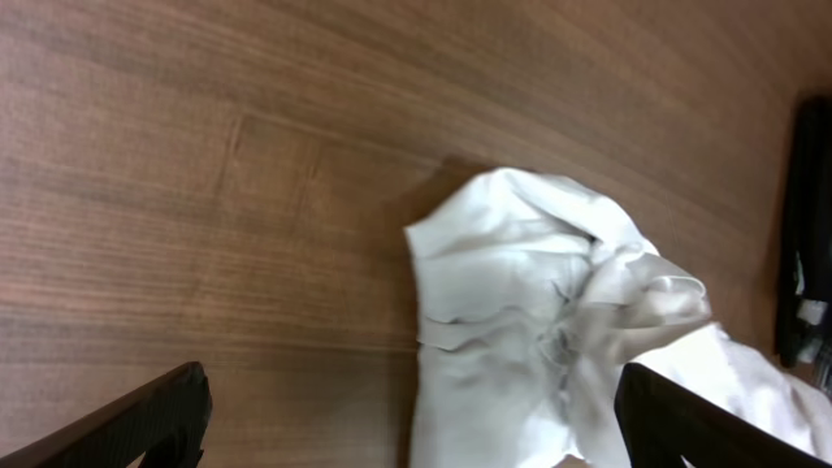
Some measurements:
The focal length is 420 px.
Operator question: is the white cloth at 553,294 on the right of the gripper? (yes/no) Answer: yes
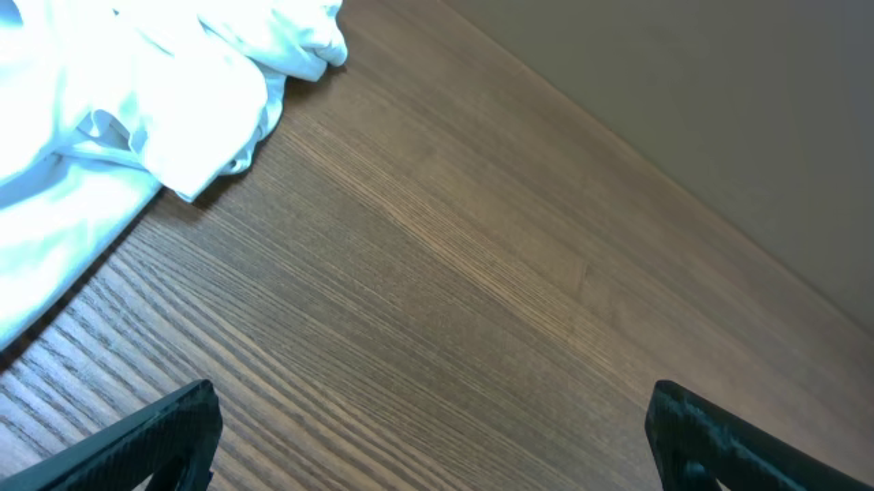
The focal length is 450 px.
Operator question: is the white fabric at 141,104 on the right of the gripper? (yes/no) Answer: no
